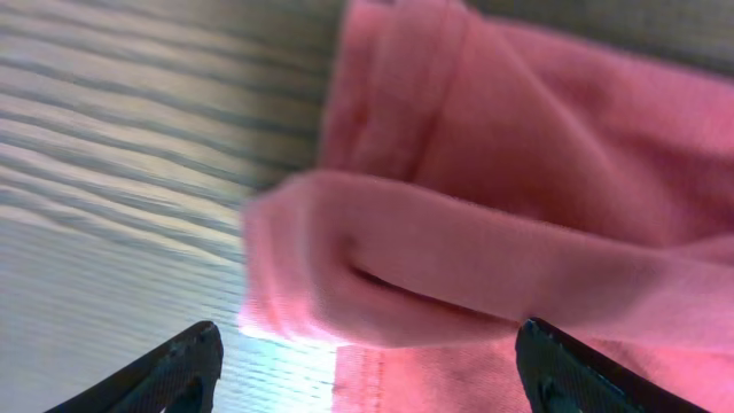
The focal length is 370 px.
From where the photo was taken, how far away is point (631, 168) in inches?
4.55

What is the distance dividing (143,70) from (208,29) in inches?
1.05

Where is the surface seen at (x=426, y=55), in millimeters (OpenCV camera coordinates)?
(17, -46, 112)

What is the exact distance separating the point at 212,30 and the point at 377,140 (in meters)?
0.065

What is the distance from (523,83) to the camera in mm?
111

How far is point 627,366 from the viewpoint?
12.8 centimetres

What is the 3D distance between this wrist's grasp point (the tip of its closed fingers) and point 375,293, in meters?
0.023

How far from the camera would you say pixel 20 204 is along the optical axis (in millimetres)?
138

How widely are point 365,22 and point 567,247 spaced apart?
0.294 feet

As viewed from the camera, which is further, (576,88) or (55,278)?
(55,278)

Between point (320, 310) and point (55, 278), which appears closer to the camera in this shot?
point (320, 310)

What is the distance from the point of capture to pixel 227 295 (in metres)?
0.139

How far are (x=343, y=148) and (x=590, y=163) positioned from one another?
77 mm

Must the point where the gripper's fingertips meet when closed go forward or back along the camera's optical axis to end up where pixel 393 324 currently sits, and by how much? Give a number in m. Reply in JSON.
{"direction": "forward", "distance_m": 0.023}

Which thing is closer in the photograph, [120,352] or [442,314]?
[442,314]

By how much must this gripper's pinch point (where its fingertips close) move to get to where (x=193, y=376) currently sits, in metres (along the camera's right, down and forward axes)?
(-0.038, 0.003, -0.014)

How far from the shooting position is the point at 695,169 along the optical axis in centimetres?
11.4

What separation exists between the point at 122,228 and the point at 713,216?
202 mm

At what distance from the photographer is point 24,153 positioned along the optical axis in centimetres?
13.4

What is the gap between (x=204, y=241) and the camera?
0.445 feet

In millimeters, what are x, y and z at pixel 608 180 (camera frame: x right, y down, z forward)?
(74, -8, 114)

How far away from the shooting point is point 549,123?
0.113 metres

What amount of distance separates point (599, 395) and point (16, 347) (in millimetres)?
206

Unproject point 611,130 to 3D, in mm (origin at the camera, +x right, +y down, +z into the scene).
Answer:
(75, -24, 114)

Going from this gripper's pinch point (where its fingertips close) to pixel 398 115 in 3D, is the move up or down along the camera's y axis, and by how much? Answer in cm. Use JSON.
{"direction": "up", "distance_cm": 6.3}
